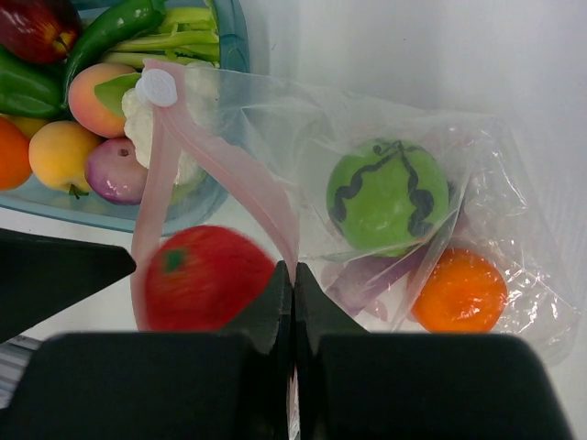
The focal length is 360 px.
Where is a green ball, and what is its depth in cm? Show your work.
Position in the image: (388, 187)
Edges: (340, 230), (434, 159)
Apparent size = √((434 - 340)² + (230 - 159)²) = 118 px
True size ≈ 8.8 cm
Distance from the camera = focal length × true size / apparent size = 360 × 8.8 / 118 = 26.8 cm
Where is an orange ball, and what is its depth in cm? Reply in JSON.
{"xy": [463, 297], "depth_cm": 27.2}
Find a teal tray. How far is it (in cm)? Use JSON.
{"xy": [35, 199], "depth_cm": 40.2}
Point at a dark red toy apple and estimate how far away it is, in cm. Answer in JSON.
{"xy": [39, 29], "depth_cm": 33.4}
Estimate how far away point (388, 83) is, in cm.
32.6
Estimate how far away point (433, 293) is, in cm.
28.3
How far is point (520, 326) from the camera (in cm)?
31.1
